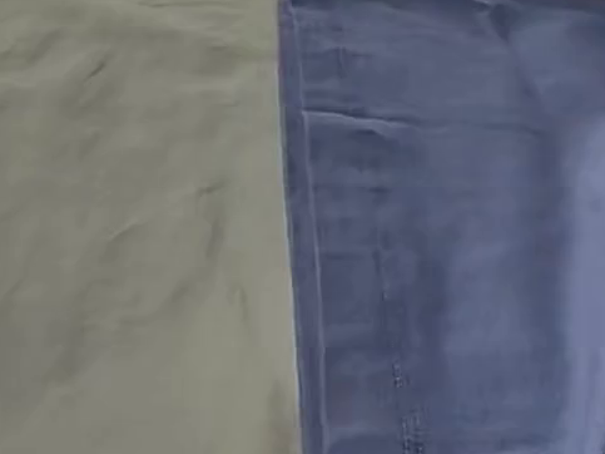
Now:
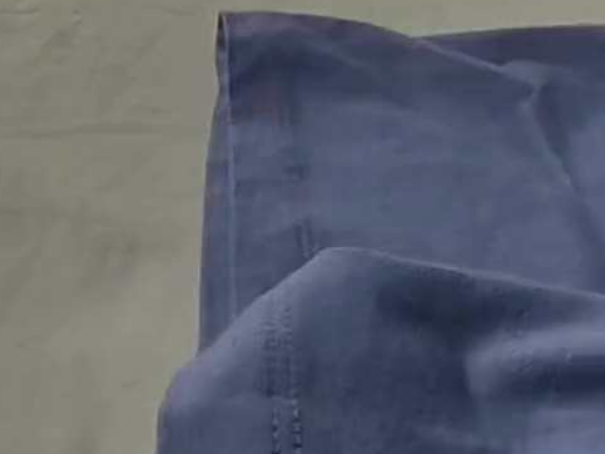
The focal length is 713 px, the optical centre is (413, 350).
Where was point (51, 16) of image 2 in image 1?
out of view
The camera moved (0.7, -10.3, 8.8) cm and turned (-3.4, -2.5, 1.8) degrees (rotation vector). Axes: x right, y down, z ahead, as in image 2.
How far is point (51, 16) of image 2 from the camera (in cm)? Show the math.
Match in image 1: out of view, so can't triangulate
Depth by eye ≈ 23.3 cm
